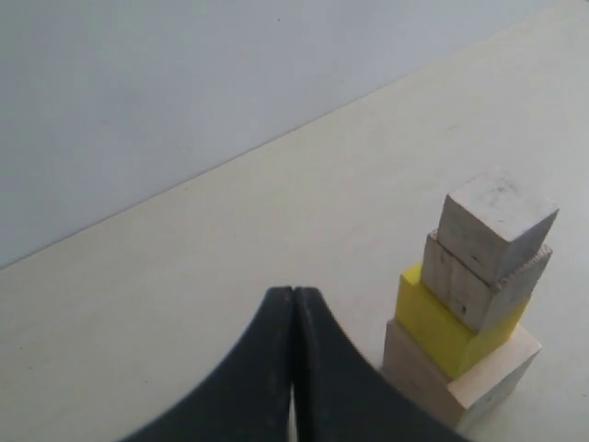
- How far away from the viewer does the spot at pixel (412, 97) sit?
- 71.0 cm
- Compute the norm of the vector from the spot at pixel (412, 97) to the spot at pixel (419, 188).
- 20.3 cm
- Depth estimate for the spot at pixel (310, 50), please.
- 60.7 cm
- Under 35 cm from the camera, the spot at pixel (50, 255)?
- no
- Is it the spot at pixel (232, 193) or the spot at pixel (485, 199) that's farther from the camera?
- the spot at pixel (232, 193)
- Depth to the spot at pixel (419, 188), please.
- 57.2 cm
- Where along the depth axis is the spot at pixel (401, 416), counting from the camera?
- 6.5 cm
